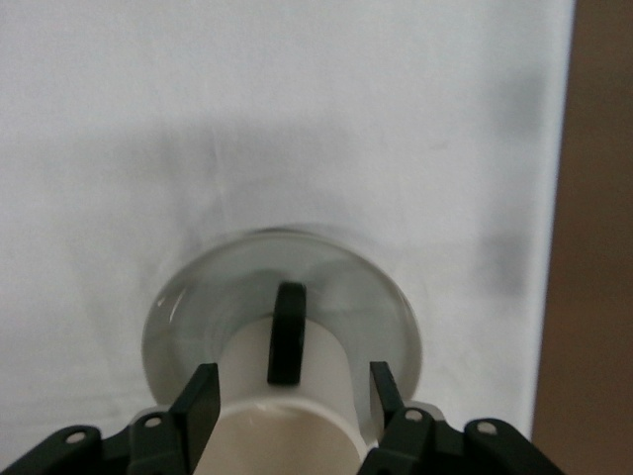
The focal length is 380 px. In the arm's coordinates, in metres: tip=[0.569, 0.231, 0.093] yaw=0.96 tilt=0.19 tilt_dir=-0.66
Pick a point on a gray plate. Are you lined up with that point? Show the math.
Gray plate: pixel (198, 307)
Going straight down, the gripper lands at: (296, 354)
Offset right in the picture ≈ -0.068 m
Offset up in the picture ≈ -0.010 m, after correcting for the viewing angle (in raw pixels, the point is above the landing spot)
Picture right, in the arm's axes = (cos(yaw), sin(yaw)) = (cos(0.96), sin(0.96)) = (0.574, 0.819)
Picture up, in the arm's axes = (-sin(yaw), cos(yaw)) = (-0.819, 0.574)
Move = offset right × picture right + offset up × picture up = -0.068 × (0.574, 0.819) + (-0.010) × (-0.819, 0.574) = (-0.031, -0.061) m
Goal = tip + move = (0.569, 0.231) + (-0.031, -0.061) = (0.538, 0.170) m
Distance to move = √((-0.031)² + (-0.061)²) = 0.068 m
Lined up (within 0.02 m)? 0.068 ≥ 0.02, so no
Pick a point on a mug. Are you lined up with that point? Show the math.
Mug: pixel (316, 395)
Going straight down, the gripper lands at: (296, 354)
Offset right in the picture ≈ 0.009 m
Offset up in the picture ≈ -0.025 m
Picture right, in the arm's axes = (cos(yaw), sin(yaw)) = (cos(0.96), sin(0.96)) = (0.574, 0.819)
Picture up, in the arm's axes = (-sin(yaw), cos(yaw)) = (-0.819, 0.574)
Move = offset right × picture right + offset up × picture up = 0.009 × (0.574, 0.819) + (-0.025) × (-0.819, 0.574) = (0.026, -0.007) m
Goal = tip + move = (0.569, 0.231) + (0.026, -0.007) = (0.595, 0.224) m
Distance to move = √(0.026² + (-0.007)²) = 0.027 m
Lined up (within 0.02 m)? 0.027 ≥ 0.02, so no
